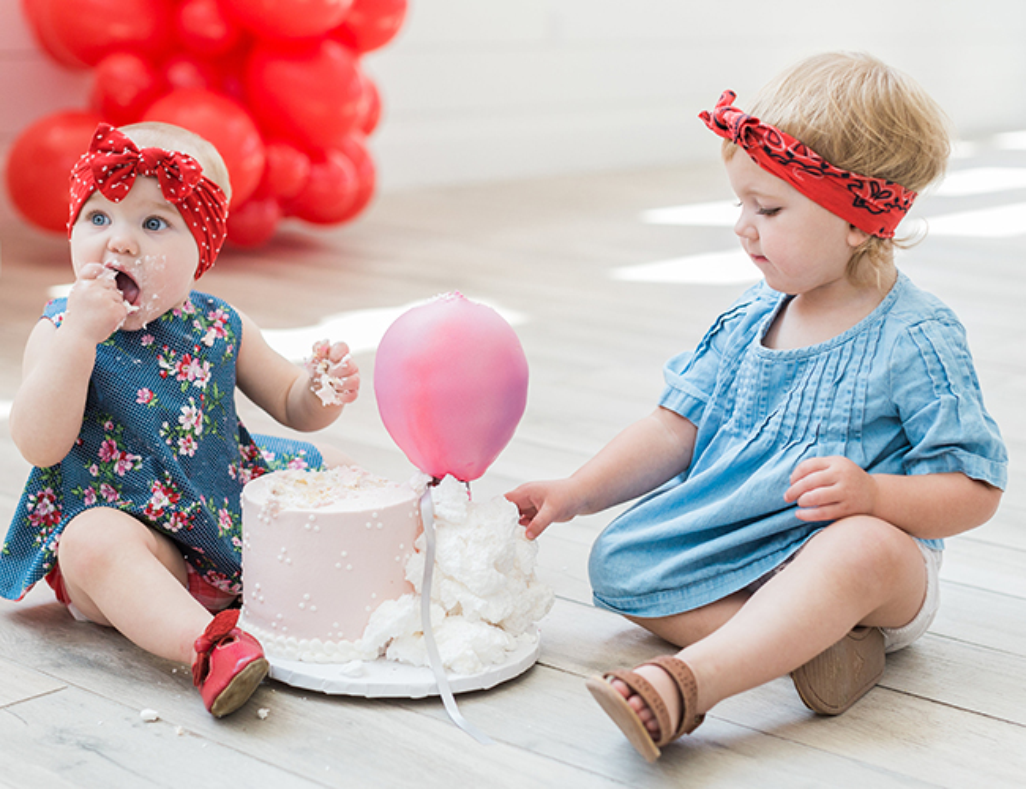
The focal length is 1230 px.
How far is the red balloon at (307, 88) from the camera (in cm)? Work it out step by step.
Edge pixels: (248, 95), (371, 96)
True size ≈ 29.7 cm
Apparent size = √((371 − 248)² + (96 − 95)²) = 123 px
Distance from the camera = focal length × true size ÷ apparent size = 1230 × 29.7 ÷ 123 = 297.0 cm
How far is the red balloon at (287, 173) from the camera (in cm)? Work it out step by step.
Edge pixels: (286, 142), (286, 198)
True size ≈ 13.6 cm
Apparent size = 198 − 142 = 56 px
Distance from the camera = focal length × true size ÷ apparent size = 1230 × 13.6 ÷ 56 = 298.7 cm
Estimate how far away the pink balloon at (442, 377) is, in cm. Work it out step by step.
Edge pixels: (457, 294), (459, 481)
True size ≈ 16.5 cm
Apparent size = √((459 − 457)² + (481 − 294)²) = 187 px
Distance from the camera = focal length × true size ÷ apparent size = 1230 × 16.5 ÷ 187 = 108.5 cm
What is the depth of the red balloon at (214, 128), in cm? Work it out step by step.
Edge pixels: (159, 98), (251, 195)
True size ≈ 30.4 cm
Apparent size = √((251 − 159)² + (195 − 98)²) = 134 px
Distance from the camera = focal length × true size ÷ apparent size = 1230 × 30.4 ÷ 134 = 279.0 cm
